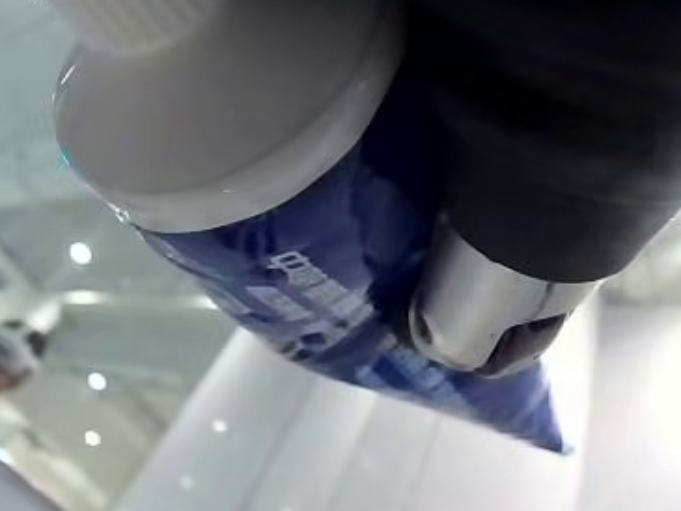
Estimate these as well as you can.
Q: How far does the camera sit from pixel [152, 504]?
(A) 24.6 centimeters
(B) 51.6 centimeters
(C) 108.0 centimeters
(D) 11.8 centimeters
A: B
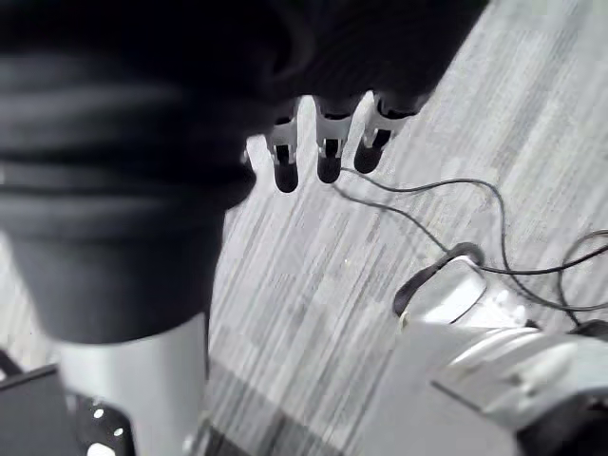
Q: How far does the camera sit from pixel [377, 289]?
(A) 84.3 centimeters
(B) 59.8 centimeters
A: B
